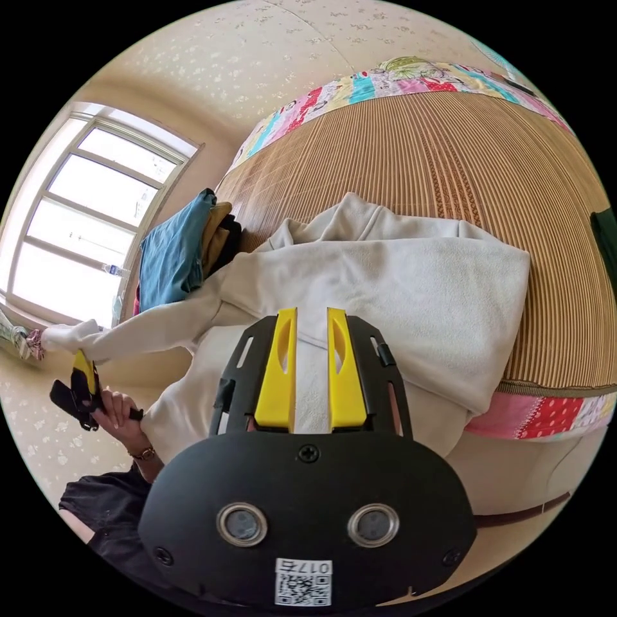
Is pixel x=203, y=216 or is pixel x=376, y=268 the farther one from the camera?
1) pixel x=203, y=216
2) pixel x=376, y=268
1
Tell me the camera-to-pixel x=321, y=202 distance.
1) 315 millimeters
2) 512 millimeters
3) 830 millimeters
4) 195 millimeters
1
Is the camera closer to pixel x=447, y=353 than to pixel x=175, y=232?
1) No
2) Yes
2
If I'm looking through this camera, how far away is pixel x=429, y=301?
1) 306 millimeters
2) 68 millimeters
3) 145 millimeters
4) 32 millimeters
3
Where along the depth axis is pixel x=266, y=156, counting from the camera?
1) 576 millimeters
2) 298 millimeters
1
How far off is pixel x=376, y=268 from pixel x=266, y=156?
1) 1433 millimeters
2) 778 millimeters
2
